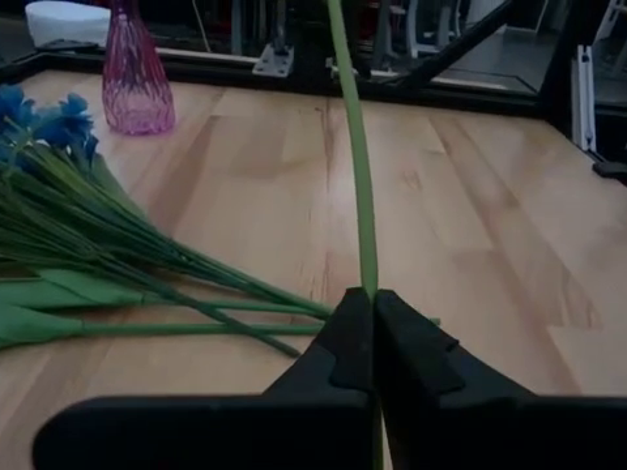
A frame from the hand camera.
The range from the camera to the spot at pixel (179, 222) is 325 millimeters.
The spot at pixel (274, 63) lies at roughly 638 millimeters from the camera.
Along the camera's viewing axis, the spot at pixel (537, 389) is 221 millimeters out.
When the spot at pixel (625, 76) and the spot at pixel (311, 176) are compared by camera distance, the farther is the spot at pixel (625, 76).
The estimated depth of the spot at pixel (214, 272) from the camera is 265 millimeters.
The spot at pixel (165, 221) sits 325 millimeters from the camera.
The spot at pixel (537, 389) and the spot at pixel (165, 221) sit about 272 millimeters from each other.
